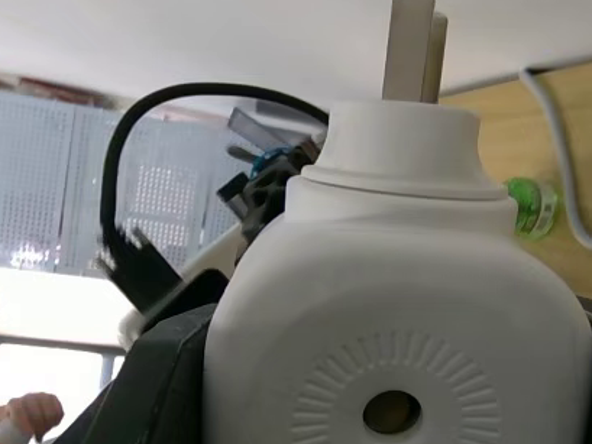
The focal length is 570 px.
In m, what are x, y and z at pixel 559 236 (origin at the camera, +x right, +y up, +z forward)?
(0.191, -0.011, 0.396)

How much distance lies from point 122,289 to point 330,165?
13.9 centimetres

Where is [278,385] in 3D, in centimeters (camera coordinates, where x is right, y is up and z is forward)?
(-0.2, -2.3, 7.7)

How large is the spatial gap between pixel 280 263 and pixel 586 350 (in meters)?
0.045

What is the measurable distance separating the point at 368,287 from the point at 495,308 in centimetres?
1.8

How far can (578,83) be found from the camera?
0.403m

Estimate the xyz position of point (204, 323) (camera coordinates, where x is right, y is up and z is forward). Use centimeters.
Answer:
(-1.4, -1.6, 8.7)

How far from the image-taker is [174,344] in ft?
0.259

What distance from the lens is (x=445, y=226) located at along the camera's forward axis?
0.079m

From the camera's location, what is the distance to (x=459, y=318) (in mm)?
75

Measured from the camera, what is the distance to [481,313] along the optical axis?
7.4 centimetres

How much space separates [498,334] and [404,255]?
0.017 meters

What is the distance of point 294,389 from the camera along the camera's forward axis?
3.04 inches

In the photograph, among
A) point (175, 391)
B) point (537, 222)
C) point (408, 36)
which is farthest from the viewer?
point (537, 222)

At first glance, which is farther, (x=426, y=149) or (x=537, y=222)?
(x=537, y=222)

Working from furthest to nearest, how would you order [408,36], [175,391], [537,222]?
[537,222] > [408,36] > [175,391]

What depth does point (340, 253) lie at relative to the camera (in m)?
0.075

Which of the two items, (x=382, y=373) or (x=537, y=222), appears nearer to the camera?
(x=382, y=373)

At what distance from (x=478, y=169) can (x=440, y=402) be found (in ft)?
0.116

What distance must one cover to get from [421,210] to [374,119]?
0.049 feet

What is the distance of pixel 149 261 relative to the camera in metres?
0.208

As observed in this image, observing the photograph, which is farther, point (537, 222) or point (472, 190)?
point (537, 222)

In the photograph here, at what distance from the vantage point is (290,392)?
3.04 inches
